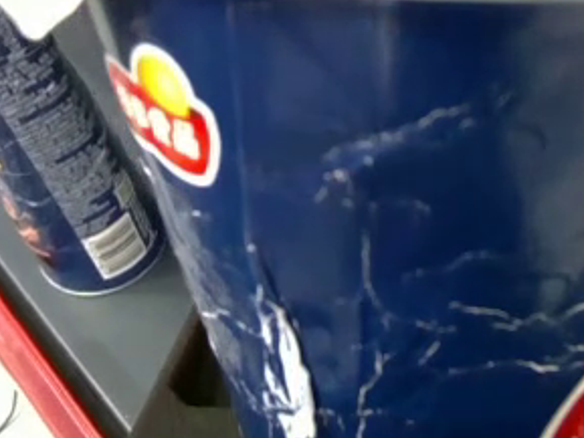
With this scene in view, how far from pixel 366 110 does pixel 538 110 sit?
0.46 inches

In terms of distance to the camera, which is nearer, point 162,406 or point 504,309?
point 504,309

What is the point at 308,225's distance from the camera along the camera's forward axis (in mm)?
52

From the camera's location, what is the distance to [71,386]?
0.322m

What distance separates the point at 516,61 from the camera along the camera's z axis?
0.140ft

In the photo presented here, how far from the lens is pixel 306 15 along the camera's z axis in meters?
0.043

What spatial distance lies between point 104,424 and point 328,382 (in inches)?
10.84

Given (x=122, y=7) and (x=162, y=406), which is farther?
(x=162, y=406)

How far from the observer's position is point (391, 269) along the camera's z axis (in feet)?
0.174

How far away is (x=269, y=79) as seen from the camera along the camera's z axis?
47mm

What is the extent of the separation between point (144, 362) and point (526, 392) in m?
0.287

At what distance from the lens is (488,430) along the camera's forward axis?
2.48 inches

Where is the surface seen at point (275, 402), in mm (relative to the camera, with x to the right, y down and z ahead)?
(-2, 18, 65)

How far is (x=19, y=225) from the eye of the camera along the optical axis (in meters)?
0.313

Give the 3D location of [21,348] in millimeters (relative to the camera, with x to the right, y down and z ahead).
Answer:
(-137, 66, 338)

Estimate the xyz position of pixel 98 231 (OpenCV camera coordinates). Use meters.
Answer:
(-0.090, 0.006, 0.308)

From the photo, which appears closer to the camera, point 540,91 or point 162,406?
point 540,91

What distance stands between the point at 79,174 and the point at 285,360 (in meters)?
0.237

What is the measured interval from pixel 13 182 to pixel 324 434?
0.245m

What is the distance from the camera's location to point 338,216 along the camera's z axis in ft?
0.168
